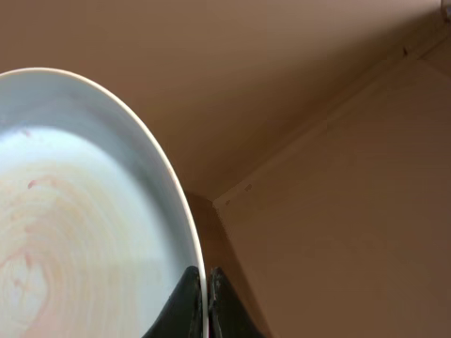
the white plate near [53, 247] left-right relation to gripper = left
